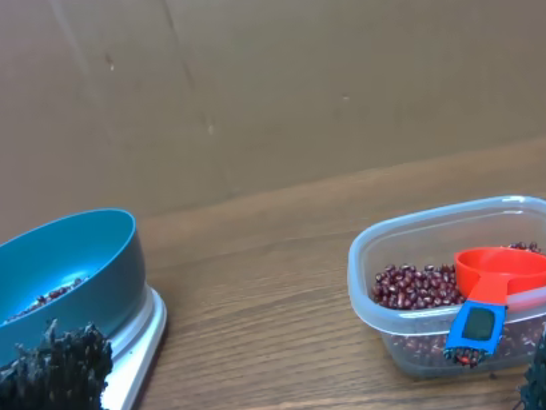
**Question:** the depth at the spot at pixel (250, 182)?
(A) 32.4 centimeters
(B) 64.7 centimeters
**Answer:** B

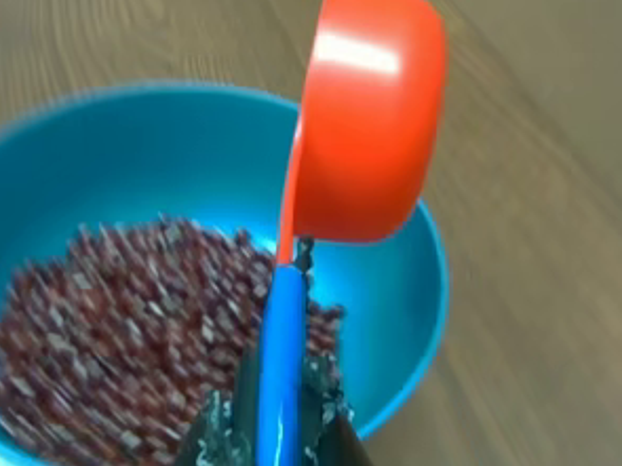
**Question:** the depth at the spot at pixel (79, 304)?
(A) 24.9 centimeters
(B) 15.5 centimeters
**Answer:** A

